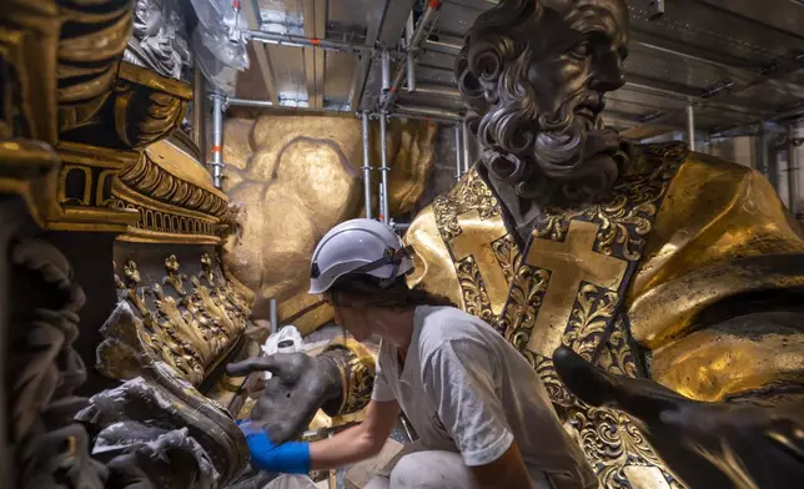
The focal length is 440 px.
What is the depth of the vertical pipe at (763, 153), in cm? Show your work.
Opposite edges: (763, 121), (763, 174)
Real size ~ 29.5 cm
Size in pixels = 174 - 121 = 53 px
Distance = focal length * real size / size in pixels = 440 * 29.5 / 53 = 244.9 cm
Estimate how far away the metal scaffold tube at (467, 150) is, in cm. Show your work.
Opposite edges: (465, 122), (467, 171)
Real size ~ 29.8 cm
Size in pixels = sqrt((467 - 465)**2 + (171 - 122)**2) = 49 px
Distance = focal length * real size / size in pixels = 440 * 29.8 / 49 = 267.6 cm
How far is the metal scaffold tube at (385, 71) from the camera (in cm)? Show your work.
Opposite edges: (385, 50), (386, 92)
Real size ~ 18.3 cm
Size in pixels = sqrt((386 - 385)**2 + (92 - 50)**2) = 42 px
Distance = focal length * real size / size in pixels = 440 * 18.3 / 42 = 191.7 cm
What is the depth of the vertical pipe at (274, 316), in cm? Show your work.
Opposite edges: (273, 298), (273, 333)
Real size ~ 19.6 cm
Size in pixels = 333 - 298 = 35 px
Distance = focal length * real size / size in pixels = 440 * 19.6 / 35 = 246.4 cm
